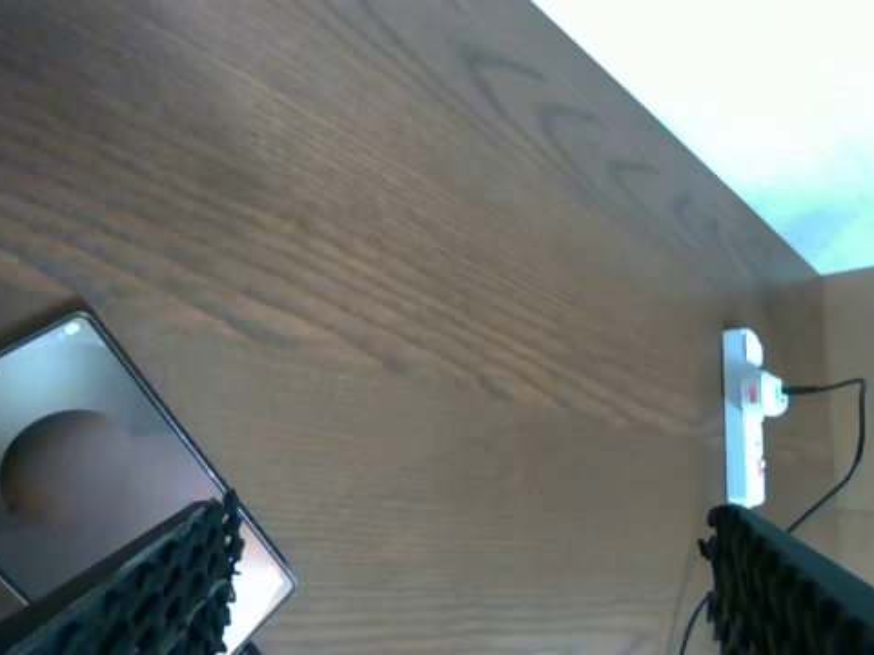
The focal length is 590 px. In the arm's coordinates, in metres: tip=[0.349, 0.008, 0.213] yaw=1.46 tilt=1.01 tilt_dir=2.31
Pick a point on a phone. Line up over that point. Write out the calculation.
Phone: pixel (53, 463)
Where the gripper would land: (106, 493)
Offset right in the image ≈ -0.019 m
Offset up in the image ≈ 0.012 m
Image right, in the arm's axes = (cos(yaw), sin(yaw)) = (cos(1.46), sin(1.46)) = (0.111, 0.994)
Image up, in the arm's axes = (-sin(yaw), cos(yaw)) = (-0.994, 0.111)
Move = offset right × image right + offset up × image up = -0.019 × (0.111, 0.994) + 0.012 × (-0.994, 0.111) = (-0.014, -0.018) m
Target = tip + move = (0.349, 0.008) + (-0.014, -0.018) = (0.335, -0.010) m
Distance to move = √((-0.014)² + (-0.018)²) = 0.023 m
Lined up before the move (within 0.02 m)? 0.023 ≥ 0.02, so no
